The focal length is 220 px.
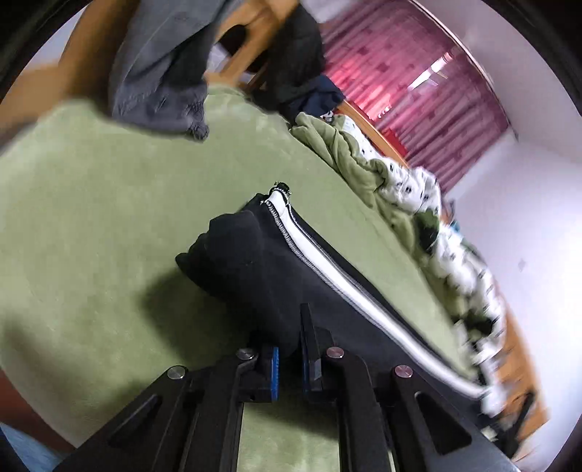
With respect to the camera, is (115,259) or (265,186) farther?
(265,186)

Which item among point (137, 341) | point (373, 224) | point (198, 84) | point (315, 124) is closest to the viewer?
point (137, 341)

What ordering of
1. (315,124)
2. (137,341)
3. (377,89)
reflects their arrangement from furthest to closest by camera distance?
1. (377,89)
2. (315,124)
3. (137,341)

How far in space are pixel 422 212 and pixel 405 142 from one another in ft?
5.696

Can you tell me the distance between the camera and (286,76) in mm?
590

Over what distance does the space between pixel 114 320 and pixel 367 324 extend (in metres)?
0.264

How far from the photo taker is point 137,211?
5.80 inches

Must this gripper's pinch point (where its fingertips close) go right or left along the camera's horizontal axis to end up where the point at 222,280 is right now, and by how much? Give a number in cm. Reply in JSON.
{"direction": "left", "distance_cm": 3.2}

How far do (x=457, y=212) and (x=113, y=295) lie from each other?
296.0 cm

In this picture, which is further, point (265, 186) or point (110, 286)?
point (265, 186)

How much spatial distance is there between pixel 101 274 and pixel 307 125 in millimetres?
808

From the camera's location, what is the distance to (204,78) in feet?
0.957

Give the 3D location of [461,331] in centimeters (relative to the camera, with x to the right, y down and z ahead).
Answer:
(81.4, 37.4, 76.1)

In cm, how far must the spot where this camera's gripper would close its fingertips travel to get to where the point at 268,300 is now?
2.7

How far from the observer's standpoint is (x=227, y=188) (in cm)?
26.3

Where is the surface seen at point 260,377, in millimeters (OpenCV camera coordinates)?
(-9, 45, 71)

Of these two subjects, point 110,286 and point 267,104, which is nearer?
point 110,286

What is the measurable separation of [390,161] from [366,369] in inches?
34.00

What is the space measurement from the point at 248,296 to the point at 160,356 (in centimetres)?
6.7

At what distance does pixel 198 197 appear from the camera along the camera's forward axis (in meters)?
0.216

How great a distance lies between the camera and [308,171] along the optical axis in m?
0.549

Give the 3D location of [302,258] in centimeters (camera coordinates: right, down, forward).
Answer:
(1.7, 0.7, 23.1)

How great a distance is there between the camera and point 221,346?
137 millimetres

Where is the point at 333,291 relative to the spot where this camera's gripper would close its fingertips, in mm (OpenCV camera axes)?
(53, 11, 116)

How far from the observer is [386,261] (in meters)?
0.540

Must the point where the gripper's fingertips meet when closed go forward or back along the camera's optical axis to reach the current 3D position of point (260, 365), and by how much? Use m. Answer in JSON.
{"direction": "back", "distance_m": 0.053}

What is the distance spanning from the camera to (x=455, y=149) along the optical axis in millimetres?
1859
